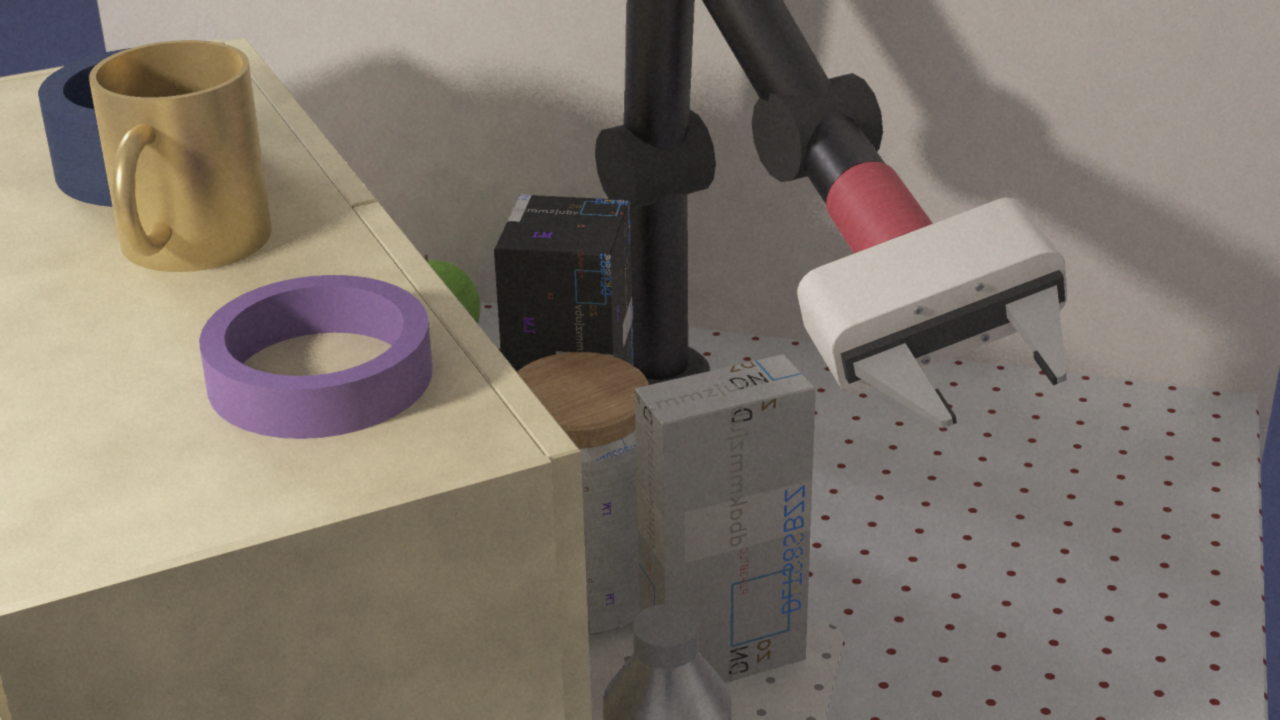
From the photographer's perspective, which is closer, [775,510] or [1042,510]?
[775,510]

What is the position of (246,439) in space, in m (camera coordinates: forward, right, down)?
(0.763, -0.162, 0.033)

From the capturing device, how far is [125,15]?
53.57 inches

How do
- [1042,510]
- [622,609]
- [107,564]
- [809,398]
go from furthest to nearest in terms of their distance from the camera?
[1042,510]
[622,609]
[809,398]
[107,564]

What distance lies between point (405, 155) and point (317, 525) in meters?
0.685

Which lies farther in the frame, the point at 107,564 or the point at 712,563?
the point at 712,563

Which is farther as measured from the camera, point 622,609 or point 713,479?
point 622,609

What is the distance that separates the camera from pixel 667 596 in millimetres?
980

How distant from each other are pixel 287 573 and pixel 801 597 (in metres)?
0.382

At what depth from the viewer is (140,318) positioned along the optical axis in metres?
0.850

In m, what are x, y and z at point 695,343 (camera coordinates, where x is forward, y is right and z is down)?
(1.350, 0.040, -0.012)

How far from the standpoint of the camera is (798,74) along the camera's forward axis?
1078mm

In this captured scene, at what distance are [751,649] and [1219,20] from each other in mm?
494

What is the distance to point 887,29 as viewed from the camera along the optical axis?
1.213m

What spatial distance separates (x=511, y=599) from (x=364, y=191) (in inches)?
11.11

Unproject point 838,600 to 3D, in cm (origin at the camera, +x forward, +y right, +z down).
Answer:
(109.3, 11.7, 14.2)

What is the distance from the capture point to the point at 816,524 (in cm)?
115.8

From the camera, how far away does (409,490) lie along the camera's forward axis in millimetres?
729

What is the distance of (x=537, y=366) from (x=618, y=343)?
0.064 m

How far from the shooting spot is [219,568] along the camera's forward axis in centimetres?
69.8

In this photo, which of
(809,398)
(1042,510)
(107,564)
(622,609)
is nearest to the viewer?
(107,564)

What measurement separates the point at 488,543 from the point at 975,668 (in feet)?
1.295

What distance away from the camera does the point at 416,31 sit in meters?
1.304
